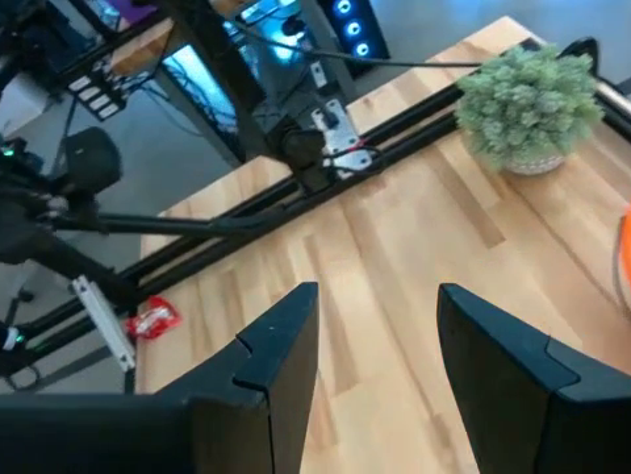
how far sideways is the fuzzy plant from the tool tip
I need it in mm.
right by 176 millimeters
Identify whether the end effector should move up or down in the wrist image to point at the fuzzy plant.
up
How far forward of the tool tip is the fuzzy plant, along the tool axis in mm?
about 368 millimeters
